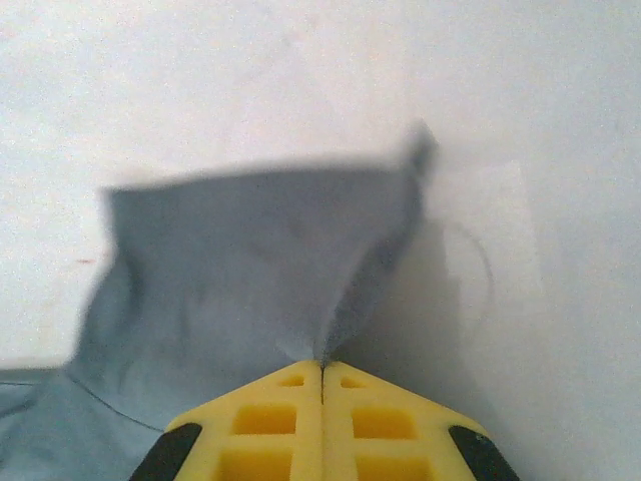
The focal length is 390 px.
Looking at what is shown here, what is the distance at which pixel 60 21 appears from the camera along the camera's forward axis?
10.17 inches

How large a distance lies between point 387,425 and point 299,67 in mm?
200

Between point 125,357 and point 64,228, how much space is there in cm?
9.5

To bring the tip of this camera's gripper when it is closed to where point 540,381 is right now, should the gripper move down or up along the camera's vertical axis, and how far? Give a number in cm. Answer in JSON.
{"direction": "down", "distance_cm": 3.6}

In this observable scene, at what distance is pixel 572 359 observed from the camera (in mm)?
190

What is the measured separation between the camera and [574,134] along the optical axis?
0.19 metres

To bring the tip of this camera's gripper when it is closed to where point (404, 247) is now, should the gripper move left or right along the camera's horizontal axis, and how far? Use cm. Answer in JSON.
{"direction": "right", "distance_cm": 4.4}

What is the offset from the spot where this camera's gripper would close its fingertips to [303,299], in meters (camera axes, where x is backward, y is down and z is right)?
(-0.120, -0.002, -0.009)

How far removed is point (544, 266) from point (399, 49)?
0.14m

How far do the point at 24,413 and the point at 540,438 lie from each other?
314 mm

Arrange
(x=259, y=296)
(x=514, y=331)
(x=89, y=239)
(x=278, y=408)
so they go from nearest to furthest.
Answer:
(x=278, y=408)
(x=514, y=331)
(x=259, y=296)
(x=89, y=239)

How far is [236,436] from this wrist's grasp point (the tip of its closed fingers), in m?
0.04

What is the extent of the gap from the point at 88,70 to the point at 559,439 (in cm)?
34.5

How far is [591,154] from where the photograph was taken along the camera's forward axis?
0.19m

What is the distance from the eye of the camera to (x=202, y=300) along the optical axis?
0.754 ft

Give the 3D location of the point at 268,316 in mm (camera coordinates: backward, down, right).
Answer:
(-218, 42, -27)

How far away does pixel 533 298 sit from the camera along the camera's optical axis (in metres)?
0.19

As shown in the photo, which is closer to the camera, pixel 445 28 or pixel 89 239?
pixel 445 28

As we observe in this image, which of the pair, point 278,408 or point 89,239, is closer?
point 278,408

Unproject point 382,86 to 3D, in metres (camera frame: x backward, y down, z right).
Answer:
(-0.211, -0.083, 0.034)

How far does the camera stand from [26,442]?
258 millimetres

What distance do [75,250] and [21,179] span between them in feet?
0.21

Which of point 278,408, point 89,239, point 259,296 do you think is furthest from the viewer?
point 89,239

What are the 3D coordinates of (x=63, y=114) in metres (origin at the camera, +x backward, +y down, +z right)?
(-0.258, -0.083, -0.169)

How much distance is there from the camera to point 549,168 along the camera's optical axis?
19.3 centimetres

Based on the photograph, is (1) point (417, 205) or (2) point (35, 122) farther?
(2) point (35, 122)

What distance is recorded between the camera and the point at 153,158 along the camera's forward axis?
0.24m
